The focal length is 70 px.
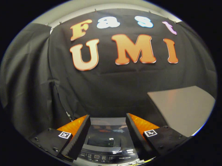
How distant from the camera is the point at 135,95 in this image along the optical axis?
0.63 metres

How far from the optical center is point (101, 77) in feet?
2.11

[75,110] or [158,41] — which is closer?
[158,41]

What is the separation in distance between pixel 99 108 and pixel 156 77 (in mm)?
654

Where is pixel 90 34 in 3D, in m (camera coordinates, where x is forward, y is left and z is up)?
(0.570, 0.196, 0.569)

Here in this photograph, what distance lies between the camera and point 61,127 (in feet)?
0.24

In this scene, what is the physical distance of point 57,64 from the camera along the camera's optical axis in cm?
68.2

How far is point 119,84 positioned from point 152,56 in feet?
1.36

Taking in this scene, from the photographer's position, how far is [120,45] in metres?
0.56

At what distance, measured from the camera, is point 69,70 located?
692 millimetres

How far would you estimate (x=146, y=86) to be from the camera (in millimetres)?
599

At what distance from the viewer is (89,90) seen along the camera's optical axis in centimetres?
68.8

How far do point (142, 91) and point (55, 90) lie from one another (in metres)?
0.89

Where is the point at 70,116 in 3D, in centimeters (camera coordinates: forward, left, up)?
(71.2, 48.8, -46.4)

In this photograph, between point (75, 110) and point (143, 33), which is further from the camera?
point (75, 110)

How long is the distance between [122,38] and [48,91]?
0.92m
